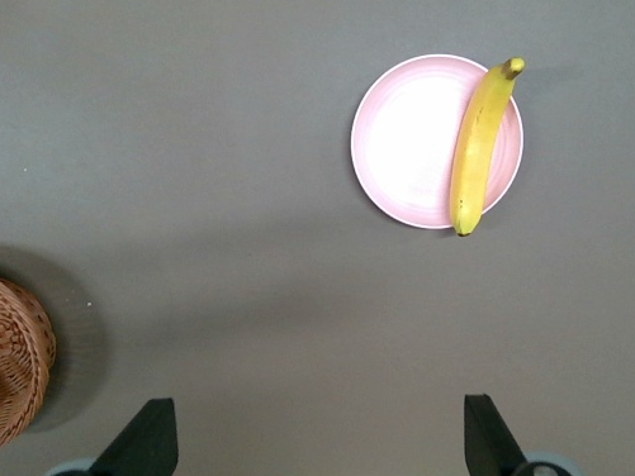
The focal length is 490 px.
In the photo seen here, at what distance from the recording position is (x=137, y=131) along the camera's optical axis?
0.59 meters

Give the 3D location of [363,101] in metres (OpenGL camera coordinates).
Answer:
(0.052, 0.154, -0.547)

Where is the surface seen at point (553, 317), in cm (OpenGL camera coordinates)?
(29.6, -10.0, -59.7)

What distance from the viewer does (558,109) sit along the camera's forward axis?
1.807ft

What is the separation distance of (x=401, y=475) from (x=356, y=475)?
0.06 meters

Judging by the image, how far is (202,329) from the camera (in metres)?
0.63

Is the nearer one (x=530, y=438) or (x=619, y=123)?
(x=619, y=123)

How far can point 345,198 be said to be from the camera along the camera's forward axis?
589 millimetres

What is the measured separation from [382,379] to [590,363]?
0.876 ft

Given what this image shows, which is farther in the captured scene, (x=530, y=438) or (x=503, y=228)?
(x=530, y=438)

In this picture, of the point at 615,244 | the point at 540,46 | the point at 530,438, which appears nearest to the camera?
the point at 540,46

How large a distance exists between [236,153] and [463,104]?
0.27 metres

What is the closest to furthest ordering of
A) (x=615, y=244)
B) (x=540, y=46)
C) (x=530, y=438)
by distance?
(x=540, y=46)
(x=615, y=244)
(x=530, y=438)

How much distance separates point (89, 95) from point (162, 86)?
3.46 inches

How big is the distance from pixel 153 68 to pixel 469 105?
364 mm

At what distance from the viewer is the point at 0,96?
23.41 inches

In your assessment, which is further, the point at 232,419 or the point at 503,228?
the point at 232,419

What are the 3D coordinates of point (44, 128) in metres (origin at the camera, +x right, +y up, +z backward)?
(-0.322, 0.130, -0.598)

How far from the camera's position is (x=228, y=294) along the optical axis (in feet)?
2.04

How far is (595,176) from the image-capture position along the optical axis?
56.1 centimetres

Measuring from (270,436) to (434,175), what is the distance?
39.7 cm

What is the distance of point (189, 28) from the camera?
56.5 centimetres

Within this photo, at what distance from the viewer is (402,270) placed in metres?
0.60
